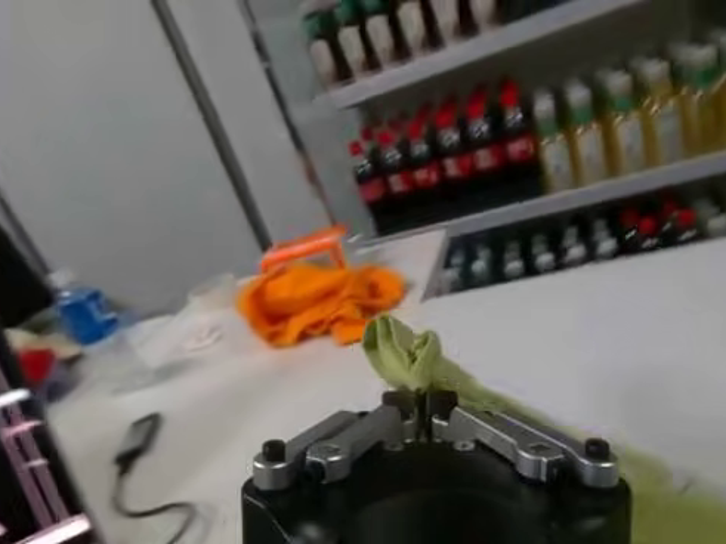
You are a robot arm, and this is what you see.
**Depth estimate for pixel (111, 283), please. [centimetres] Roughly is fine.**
About 233 cm

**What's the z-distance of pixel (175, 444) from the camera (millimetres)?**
About 580 mm

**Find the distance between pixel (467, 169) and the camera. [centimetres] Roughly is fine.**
About 109 cm

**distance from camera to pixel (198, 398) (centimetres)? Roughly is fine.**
About 66 cm

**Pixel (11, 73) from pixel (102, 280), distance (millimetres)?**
About 905 mm

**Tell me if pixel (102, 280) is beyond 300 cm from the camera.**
No

